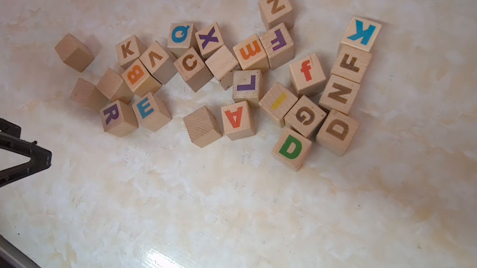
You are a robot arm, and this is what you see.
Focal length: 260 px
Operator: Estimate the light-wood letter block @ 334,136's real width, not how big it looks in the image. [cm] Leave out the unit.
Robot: 2.9
